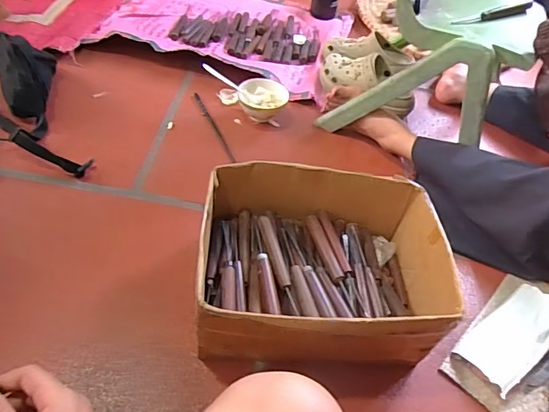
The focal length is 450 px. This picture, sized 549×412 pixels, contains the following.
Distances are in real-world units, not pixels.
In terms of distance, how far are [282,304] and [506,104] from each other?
2.671ft

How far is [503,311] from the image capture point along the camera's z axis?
2.360 feet

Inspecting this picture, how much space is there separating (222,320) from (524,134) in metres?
0.945

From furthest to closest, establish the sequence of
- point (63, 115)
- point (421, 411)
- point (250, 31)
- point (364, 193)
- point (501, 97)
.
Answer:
point (250, 31) → point (501, 97) → point (63, 115) → point (364, 193) → point (421, 411)

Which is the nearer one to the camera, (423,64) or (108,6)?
(423,64)

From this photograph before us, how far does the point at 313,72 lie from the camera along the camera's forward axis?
116.8 centimetres

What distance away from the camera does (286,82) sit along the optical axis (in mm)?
1115

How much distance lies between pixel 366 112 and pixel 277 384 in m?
0.677

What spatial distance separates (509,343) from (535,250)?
180 millimetres

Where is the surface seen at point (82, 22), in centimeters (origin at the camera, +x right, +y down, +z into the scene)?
(-53.3, -51.1, 124.1)

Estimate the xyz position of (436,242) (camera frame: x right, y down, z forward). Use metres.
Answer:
(0.227, 0.051, 0.625)

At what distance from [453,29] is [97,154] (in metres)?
0.742

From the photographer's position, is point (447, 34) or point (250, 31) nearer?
point (447, 34)

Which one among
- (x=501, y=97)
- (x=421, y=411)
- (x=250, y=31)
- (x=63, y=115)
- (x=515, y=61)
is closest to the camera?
(x=421, y=411)

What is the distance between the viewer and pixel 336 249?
0.684m

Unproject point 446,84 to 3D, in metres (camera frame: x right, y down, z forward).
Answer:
(0.438, -0.311, 1.137)

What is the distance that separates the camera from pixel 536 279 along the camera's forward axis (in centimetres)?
77.3

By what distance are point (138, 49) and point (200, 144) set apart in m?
0.404

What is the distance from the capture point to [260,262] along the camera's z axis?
25.57 inches

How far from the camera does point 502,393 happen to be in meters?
0.612

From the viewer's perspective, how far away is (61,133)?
2.998ft

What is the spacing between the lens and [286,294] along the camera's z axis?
63.4 centimetres
